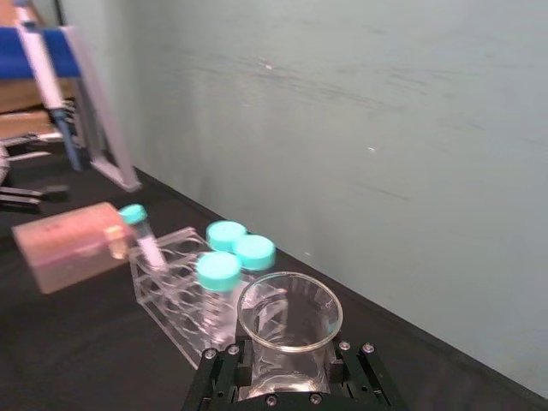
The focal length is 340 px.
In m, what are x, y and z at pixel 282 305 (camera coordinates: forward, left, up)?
(0.160, -0.005, -0.047)

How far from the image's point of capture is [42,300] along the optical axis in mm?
379

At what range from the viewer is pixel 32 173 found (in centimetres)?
67.5

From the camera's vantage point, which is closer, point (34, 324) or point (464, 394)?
point (464, 394)

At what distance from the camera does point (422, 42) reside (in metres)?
0.60

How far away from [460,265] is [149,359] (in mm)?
632

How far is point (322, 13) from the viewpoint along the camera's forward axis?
0.71m

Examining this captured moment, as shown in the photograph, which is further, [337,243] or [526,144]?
[337,243]

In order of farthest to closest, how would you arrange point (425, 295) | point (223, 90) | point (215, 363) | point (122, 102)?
point (122, 102) → point (223, 90) → point (425, 295) → point (215, 363)

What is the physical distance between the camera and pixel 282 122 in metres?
0.89

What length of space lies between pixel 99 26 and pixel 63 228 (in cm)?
131.0

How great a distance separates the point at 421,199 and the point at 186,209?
47.7cm

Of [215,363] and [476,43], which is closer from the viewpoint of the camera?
[215,363]

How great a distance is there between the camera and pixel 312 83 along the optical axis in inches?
31.12

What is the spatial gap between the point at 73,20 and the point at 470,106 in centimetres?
170.9

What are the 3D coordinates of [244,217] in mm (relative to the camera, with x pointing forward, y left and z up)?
(1156, 96, -36)

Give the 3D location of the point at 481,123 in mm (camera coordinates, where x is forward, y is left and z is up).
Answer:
(579, -362, 143)

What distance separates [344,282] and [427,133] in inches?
18.44

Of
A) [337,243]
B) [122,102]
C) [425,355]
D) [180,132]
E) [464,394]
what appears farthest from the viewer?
[122,102]

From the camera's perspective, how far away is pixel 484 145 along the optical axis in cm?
58.8

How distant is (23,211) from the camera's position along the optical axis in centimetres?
33.1

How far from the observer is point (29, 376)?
0.985 feet

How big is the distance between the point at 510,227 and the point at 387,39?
41.6 cm
